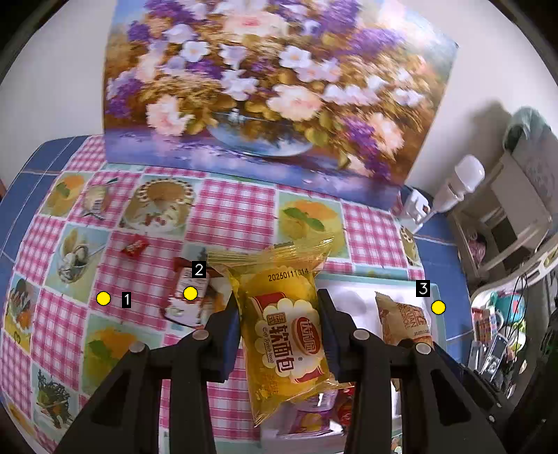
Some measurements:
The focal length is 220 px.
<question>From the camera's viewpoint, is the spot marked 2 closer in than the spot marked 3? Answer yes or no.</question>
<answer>yes</answer>
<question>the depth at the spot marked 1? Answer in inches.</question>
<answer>8.1 in</answer>
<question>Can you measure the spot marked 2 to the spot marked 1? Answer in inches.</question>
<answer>5.3 in</answer>
